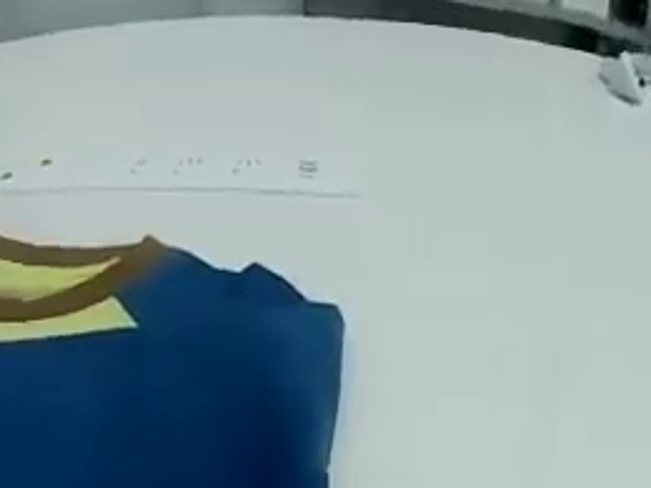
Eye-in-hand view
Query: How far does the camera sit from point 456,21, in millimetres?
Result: I'd estimate 2278 millimetres.
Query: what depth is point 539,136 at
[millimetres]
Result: 464 millimetres.
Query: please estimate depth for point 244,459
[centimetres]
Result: 16.9 centimetres from the camera.
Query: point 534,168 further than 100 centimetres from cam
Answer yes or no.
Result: no
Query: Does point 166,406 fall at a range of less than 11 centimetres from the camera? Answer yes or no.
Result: no
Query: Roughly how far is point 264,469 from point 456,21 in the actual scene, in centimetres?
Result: Around 247.9 centimetres, point to point.
